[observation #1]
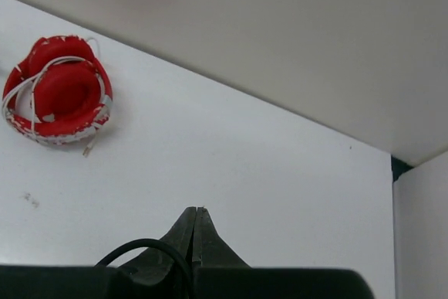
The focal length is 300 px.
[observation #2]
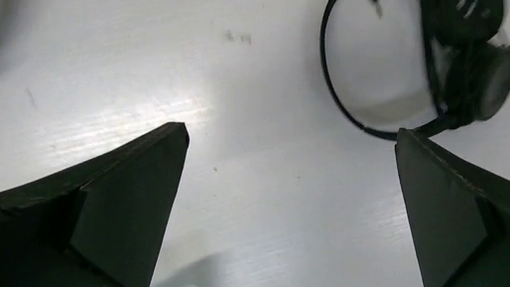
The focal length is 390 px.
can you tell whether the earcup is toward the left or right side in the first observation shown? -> Left.
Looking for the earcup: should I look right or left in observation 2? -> Right.
